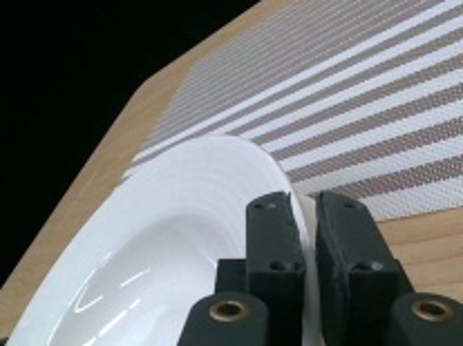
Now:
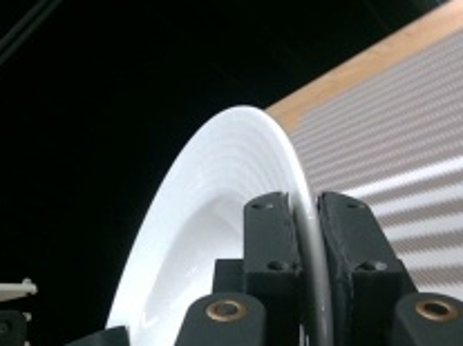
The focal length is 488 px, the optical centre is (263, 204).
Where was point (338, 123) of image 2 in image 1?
[220, 66]
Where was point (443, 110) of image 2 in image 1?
[298, 42]
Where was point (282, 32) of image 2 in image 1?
[198, 13]
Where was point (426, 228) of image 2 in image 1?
[269, 128]
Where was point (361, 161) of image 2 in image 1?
[232, 91]
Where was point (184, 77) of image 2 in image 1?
[97, 50]
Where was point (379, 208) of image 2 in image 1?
[238, 122]
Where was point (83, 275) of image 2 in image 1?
out of view
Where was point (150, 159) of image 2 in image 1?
[60, 131]
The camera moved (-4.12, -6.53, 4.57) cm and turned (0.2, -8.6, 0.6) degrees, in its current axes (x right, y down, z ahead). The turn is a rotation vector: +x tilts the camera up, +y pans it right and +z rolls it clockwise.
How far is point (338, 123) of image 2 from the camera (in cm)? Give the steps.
In image 1: (220, 66)
Lens distortion: small
With the camera's turn undone = (220, 66) rotated by (-0.2, 8.6, -0.6) degrees = (292, 68)
Disparity in y = 68 - 123 = -55 px
Pixels from centre = 68 - 204 = -136 px
Depth = (focal length * move down - pixels from centre * move ahead) / disparity = (488 * (-6.53) - (-136) * 4.57) / (-55) = (-3186.64 - (-621.52)) / (-55) = -2565.12 / (-55) = 46.6 cm
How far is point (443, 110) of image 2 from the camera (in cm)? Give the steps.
In image 1: (298, 42)
Lens distortion: small
With the camera's turn undone = (298, 42) rotated by (-0.2, 8.6, -0.6) degrees = (371, 40)
Disparity in x = 371 - 443 = -72 px
Pixels from centre = 371 - 263 = 108 px
Depth = (focal length * move right - pixels from centre * move ahead) / disparity = (488 * (-4.12) - 108 * 4.57) / (-72) = (-2010.56 - 493.56) / (-72) = -2504.12 / (-72) = 34.8 cm
